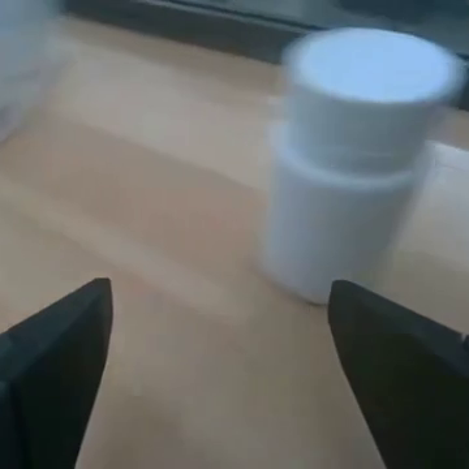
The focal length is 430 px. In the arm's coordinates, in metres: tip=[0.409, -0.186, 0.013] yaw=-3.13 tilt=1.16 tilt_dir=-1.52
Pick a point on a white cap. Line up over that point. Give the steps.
White cap: pixel (374, 80)
Going straight down, the gripper lands at: (227, 357)
Offset right in the image: about 0.036 m
Offset up in the image: about 0.028 m
Image right, in the arm's axes = (cos(yaw), sin(yaw)) = (cos(-3.13), sin(-3.13)) = (-1.000, -0.012)
Image up, in the arm's axes = (-sin(yaw), cos(yaw)) = (0.012, -1.000)
Move = offset right * image right + offset up * image up = 0.036 * (-1.000, -0.012) + 0.028 * (0.012, -1.000) = (-0.036, -0.028) m
Target = tip + move = (0.409, -0.186) + (-0.036, -0.028) = (0.373, -0.214) m
Length of the move = sqrt((-0.036)^2 + (-0.028)^2) = 0.046 m
Lined up to begin with (within 0.02 m)? 0.046 >= 0.02, so no
